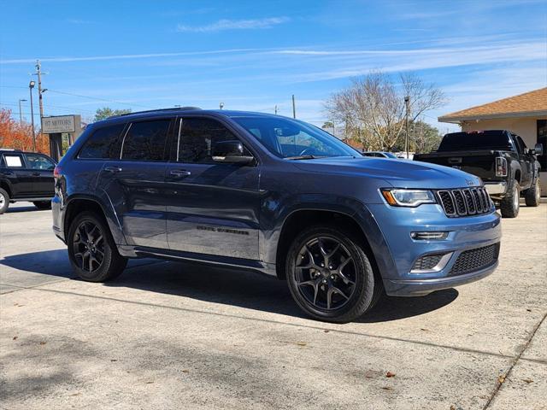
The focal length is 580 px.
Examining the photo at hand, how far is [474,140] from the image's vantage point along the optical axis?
13633 mm

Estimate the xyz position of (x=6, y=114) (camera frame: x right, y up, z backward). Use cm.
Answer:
(-2928, 988, -6334)

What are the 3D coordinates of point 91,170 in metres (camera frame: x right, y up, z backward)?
(-2.03, 0.38, -6.42)

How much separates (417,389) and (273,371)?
3.01 feet

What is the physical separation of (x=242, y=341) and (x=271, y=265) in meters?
0.85

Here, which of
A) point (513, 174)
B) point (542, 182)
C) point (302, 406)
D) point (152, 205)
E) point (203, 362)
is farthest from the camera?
point (542, 182)

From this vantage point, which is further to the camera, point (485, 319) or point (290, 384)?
point (485, 319)

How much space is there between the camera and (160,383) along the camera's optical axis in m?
3.61

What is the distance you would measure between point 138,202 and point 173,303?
111cm

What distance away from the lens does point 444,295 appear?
5574 millimetres

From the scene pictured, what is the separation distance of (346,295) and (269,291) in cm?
149

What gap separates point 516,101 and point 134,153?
18127 millimetres

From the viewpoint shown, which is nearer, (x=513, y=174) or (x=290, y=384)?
(x=290, y=384)

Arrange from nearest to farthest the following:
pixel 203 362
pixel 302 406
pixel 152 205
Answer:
pixel 302 406
pixel 203 362
pixel 152 205

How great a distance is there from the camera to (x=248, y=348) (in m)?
4.22

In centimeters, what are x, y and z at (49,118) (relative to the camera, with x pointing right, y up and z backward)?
(-1551, 602, -4009)

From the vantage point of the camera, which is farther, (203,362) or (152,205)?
(152,205)

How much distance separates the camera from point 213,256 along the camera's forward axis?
5.41 m

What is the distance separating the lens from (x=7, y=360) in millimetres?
4145

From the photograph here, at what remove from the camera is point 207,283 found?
651 centimetres

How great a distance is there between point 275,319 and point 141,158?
2334 millimetres

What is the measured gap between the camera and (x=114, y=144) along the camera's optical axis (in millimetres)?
6398

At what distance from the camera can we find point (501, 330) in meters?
4.49
